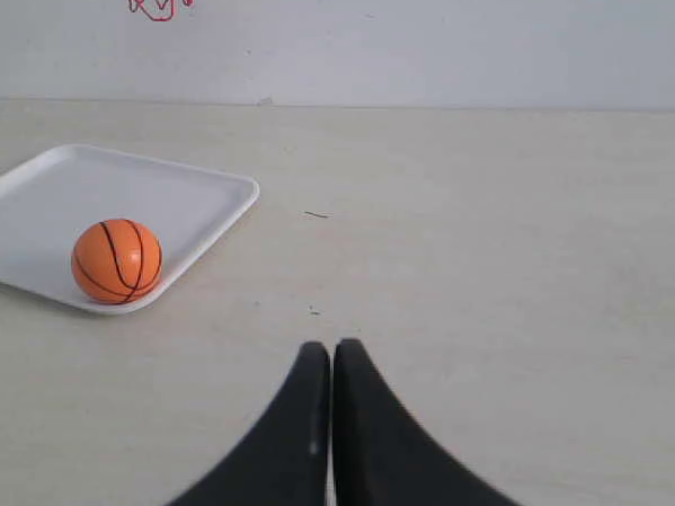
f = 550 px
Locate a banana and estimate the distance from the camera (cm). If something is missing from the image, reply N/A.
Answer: N/A
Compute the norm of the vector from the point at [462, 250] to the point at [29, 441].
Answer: 31.6 centimeters
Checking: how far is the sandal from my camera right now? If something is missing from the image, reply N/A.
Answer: N/A
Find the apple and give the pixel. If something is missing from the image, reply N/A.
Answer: N/A
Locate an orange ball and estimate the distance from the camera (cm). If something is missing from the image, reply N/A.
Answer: [115, 262], 36.8 centimeters
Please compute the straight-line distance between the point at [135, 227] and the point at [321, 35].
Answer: 35.5 centimeters
